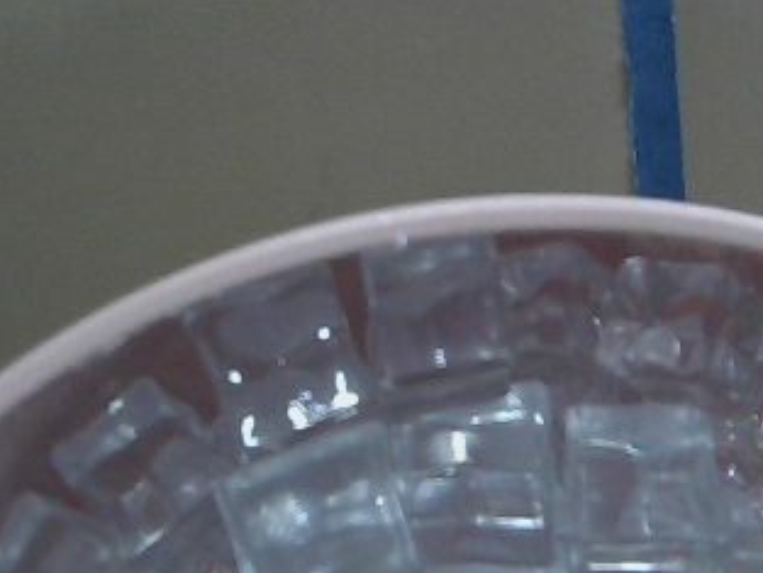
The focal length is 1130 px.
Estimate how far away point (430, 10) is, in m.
0.213
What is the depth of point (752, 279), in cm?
16.6
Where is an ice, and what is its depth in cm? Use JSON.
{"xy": [276, 347], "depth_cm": 15.9}
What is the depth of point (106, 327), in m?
0.117
